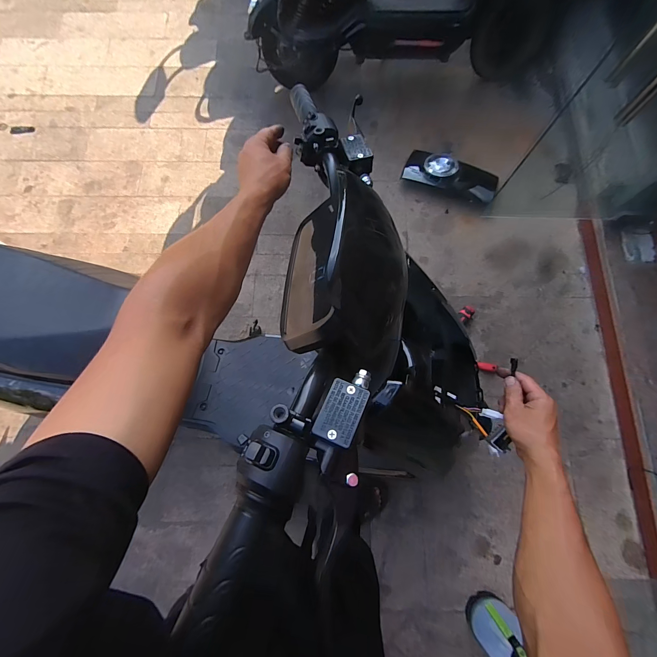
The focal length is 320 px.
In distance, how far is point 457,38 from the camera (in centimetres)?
141.1

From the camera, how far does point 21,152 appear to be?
1.49 metres

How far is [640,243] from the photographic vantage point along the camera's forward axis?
1224 mm

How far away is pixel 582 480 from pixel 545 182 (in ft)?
4.02

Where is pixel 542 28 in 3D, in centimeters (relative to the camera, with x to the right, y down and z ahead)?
(94.0, -132.0, 141.5)

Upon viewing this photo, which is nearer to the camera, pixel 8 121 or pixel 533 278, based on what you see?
pixel 533 278

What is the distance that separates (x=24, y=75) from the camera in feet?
5.28

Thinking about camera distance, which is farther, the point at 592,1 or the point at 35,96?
the point at 35,96

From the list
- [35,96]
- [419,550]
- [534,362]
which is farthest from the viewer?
[35,96]

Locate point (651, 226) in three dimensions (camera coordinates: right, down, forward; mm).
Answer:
(1210, -380, 1204)

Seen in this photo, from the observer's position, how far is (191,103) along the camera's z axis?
1595mm

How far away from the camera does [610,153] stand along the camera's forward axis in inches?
49.05

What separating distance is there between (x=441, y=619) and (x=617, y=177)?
67.72 inches

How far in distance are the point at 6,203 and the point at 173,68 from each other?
1.01 metres

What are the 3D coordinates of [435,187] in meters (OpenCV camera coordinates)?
(0.485, -0.639, 1.460)

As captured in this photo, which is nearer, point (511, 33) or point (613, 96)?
point (613, 96)

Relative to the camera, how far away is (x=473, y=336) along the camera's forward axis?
131.4cm

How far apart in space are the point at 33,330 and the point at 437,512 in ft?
4.23

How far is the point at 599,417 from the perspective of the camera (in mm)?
1222

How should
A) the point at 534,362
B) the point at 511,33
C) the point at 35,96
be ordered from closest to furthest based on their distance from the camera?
the point at 534,362
the point at 511,33
the point at 35,96

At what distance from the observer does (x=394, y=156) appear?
4.878 ft

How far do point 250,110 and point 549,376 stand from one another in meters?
1.82

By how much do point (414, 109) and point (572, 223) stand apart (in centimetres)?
89.5
